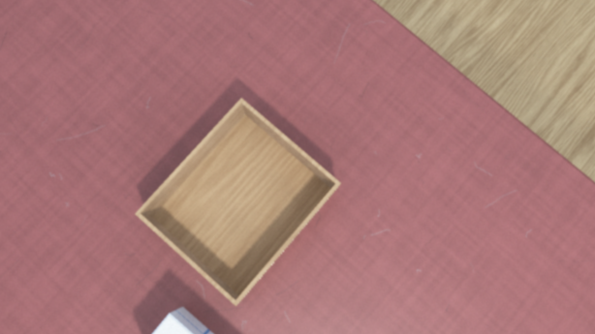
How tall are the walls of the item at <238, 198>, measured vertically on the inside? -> ~2.5 cm.
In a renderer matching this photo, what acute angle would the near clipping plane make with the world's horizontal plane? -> ~8 deg.
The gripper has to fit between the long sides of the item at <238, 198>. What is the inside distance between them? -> ~5.9 cm.
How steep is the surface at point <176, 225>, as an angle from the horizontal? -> ~0 deg.
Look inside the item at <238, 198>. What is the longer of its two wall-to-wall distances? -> ~7.0 cm.
